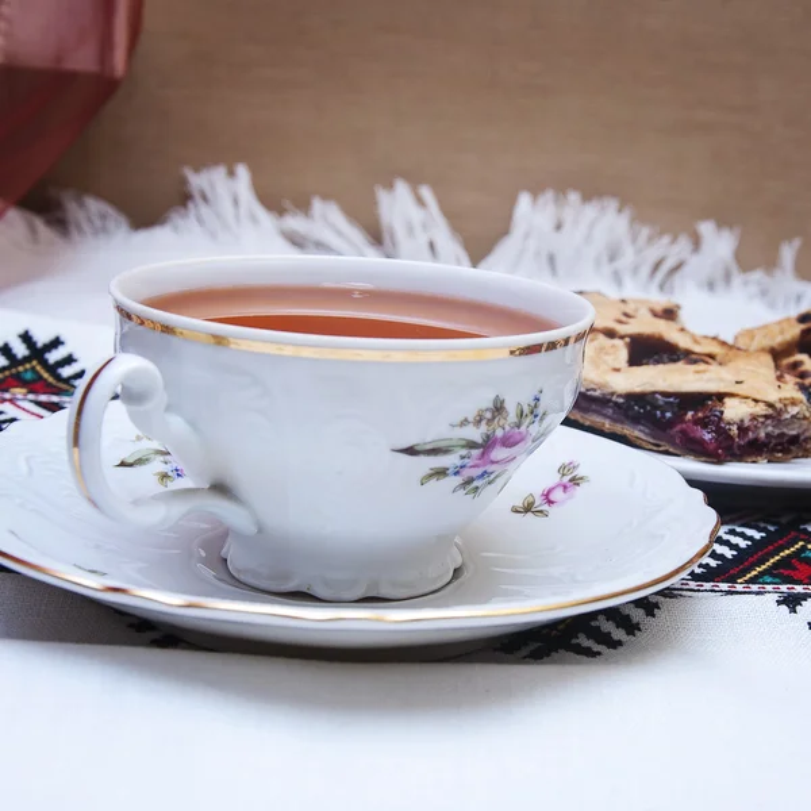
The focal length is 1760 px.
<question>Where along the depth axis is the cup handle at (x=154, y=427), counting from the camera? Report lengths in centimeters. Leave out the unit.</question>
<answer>35.0</answer>
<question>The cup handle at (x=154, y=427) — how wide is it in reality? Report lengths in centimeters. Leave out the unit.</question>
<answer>2.5</answer>
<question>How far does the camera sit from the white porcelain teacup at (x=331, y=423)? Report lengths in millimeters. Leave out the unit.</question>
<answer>341</answer>
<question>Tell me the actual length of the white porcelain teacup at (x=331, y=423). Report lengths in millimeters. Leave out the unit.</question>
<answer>99</answer>
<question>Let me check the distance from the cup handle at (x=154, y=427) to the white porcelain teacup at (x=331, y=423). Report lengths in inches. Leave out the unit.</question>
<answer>1.5</answer>
